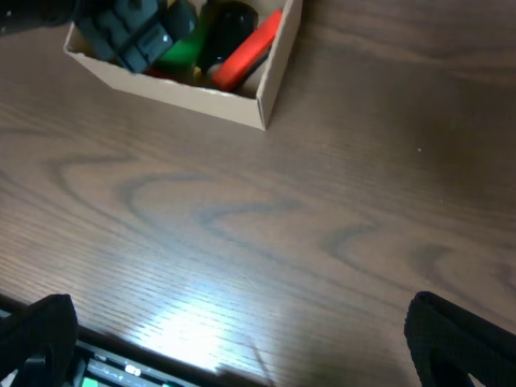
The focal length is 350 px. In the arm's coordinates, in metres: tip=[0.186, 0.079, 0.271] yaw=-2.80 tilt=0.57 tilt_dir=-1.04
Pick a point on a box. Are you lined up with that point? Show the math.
Box: pixel (245, 109)
Going straight down, the gripper lands at: (271, 257)
Gap right in the image ≈ -0.021 m
Gap up in the image ≈ 0.139 m
Image right, in the arm's axes = (cos(yaw), sin(yaw)) = (cos(-2.80), sin(-2.80)) = (-0.942, -0.335)
Image up, in the arm's axes = (-sin(yaw), cos(yaw)) = (0.335, -0.942)
Move = gap right × image right + gap up × image up = -0.021 × (-0.942, -0.335) + 0.139 × (0.335, -0.942) = (0.066, -0.124) m
Target = tip + move = (0.186, 0.079) + (0.066, -0.124) = (0.252, -0.045) m
Length of the move = √(0.066² + (-0.124)²) = 0.140 m
Lined up (within 0.02 m)? 0.140 ≥ 0.02, so no
